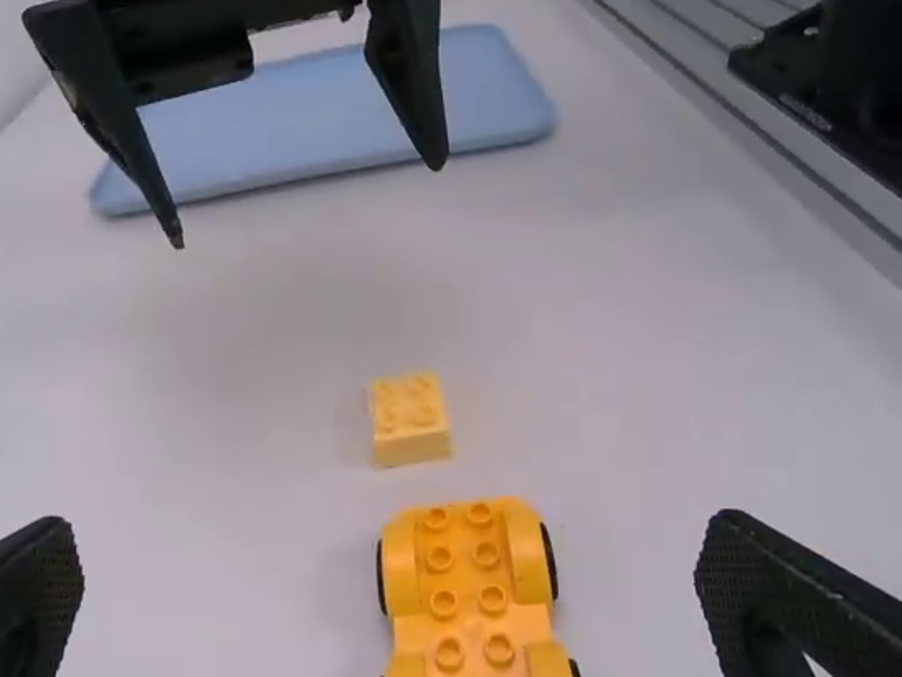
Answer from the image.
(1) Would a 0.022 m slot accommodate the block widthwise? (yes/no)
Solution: No
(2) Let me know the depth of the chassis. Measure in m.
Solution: 0.211
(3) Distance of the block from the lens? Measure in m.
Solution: 0.283
